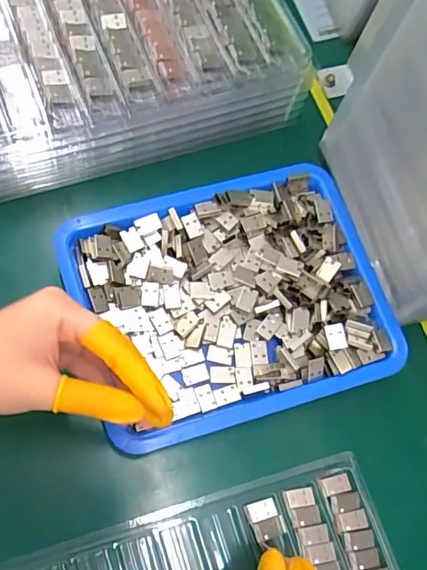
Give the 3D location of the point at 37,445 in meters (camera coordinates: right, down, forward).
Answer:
(-0.125, 0.114, 0.307)

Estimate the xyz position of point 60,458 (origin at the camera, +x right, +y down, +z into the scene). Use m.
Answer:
(-0.108, 0.122, 0.305)

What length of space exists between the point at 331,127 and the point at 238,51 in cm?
9.1

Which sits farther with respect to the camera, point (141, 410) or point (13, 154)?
point (13, 154)

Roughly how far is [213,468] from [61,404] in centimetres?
12.8

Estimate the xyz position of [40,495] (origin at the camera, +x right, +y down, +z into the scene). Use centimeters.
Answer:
(-11.7, 14.2, 28.7)

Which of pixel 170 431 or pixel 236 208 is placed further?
pixel 236 208

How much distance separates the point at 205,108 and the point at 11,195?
0.522ft

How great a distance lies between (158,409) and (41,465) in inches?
4.79

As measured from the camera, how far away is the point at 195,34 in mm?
386

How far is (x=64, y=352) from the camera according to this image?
0.267m

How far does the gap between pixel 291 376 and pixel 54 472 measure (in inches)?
7.02

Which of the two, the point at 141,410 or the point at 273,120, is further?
the point at 273,120

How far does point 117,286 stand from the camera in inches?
13.02

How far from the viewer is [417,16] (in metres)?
0.324

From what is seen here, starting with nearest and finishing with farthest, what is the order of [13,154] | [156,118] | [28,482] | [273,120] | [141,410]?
[141,410] → [28,482] → [13,154] → [156,118] → [273,120]

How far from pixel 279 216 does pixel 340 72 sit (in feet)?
0.549

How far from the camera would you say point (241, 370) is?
333mm

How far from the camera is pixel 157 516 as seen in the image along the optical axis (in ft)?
0.939

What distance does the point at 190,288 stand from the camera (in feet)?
1.131

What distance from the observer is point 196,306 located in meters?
0.341

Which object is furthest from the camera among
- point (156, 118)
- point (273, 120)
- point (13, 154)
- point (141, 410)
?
point (273, 120)

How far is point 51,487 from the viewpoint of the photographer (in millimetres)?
292
